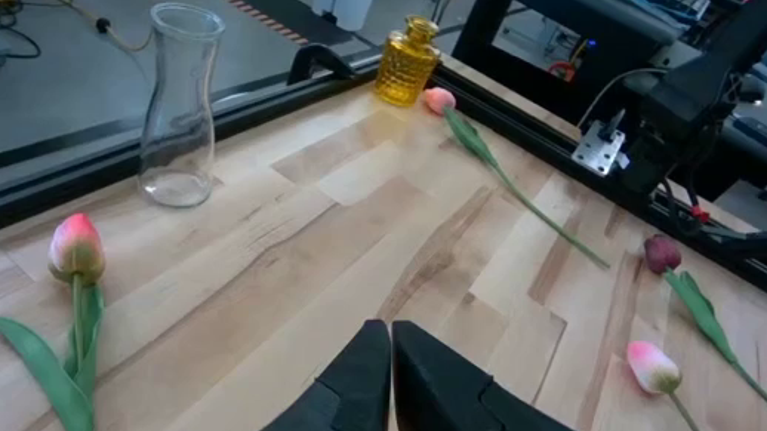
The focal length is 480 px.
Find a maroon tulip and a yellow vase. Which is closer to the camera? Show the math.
Maroon tulip: at (664, 258), depth ≈ 52.2 cm
Yellow vase: at (410, 54), depth ≈ 59.2 cm
Compare the depths: 52.2 < 59.2
Closer to the camera: maroon tulip
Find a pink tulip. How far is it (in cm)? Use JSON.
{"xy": [74, 256], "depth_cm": 29.4}
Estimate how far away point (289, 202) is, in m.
0.433
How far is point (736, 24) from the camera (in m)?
0.497
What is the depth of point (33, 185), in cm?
33.6
